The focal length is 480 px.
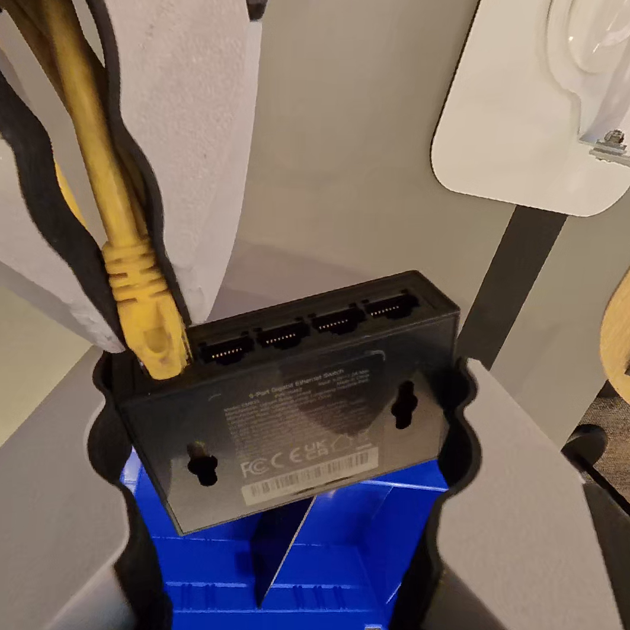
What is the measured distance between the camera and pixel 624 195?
406 mm

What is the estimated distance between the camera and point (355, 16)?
1.003ft

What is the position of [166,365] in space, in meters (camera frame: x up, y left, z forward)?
(-0.012, 0.033, 0.101)

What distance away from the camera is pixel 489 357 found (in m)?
0.447

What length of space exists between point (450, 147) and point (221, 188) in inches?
11.45

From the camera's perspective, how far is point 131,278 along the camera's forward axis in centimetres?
9.5

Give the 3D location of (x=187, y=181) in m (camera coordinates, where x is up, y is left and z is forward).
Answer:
(0.022, 0.023, 0.087)

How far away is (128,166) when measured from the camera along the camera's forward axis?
0.093 metres

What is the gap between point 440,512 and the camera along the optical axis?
7.7 cm

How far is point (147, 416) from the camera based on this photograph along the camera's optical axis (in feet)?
0.340

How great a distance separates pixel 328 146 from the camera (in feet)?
1.087

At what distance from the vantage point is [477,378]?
118 millimetres

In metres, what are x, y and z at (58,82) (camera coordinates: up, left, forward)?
(0.042, 0.048, 0.094)
